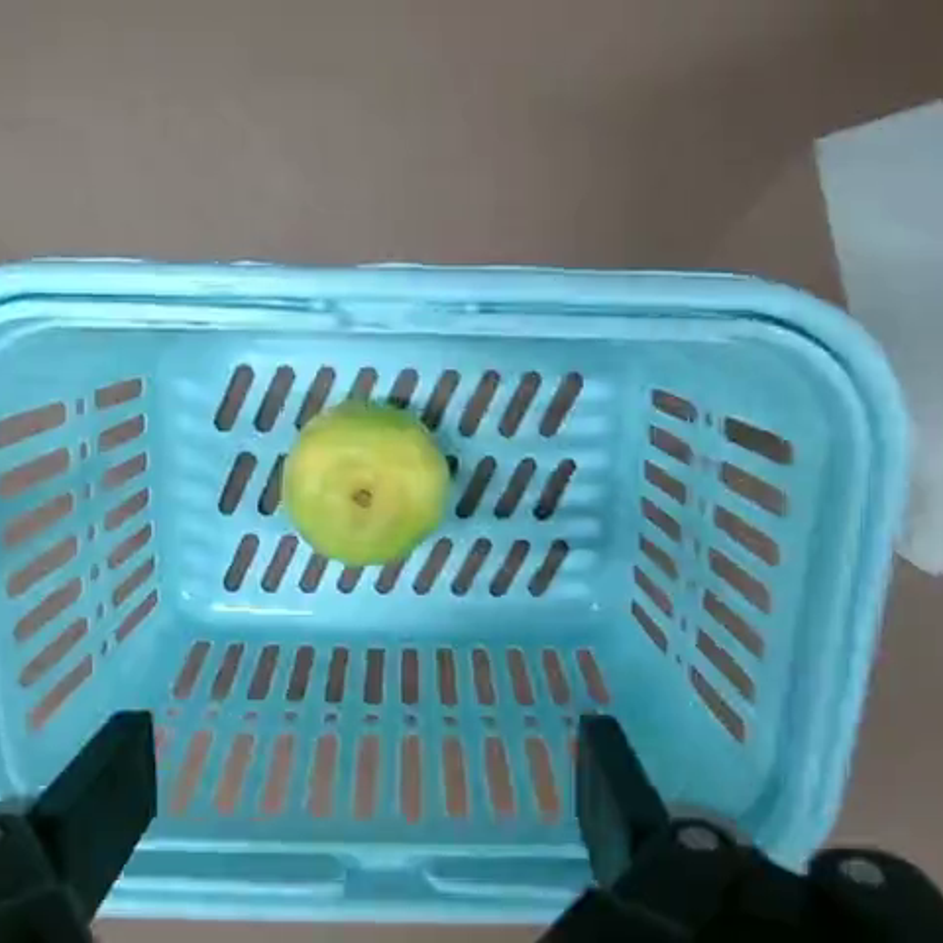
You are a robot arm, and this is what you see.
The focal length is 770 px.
Operator: how much further forward from fingertips to the green apple
Give it in meters. Reply in plain English.
Robot: Roughly 0.206 m.
Operator: Depth to the light blue basket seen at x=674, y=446, please. Give it in meters. Reply in plain English.
Robot: Maybe 0.364 m.
Operator: What would it take, sideways and vertically, for the arm to point at the light blue basket in meters? Reply in plain English.
Robot: Translate 0.131 m right and 0.041 m up.
Operator: What's the horizontal offset of the green apple from the tool tip in this view in meters? Reply in plain English.
Robot: Around 0.017 m left.
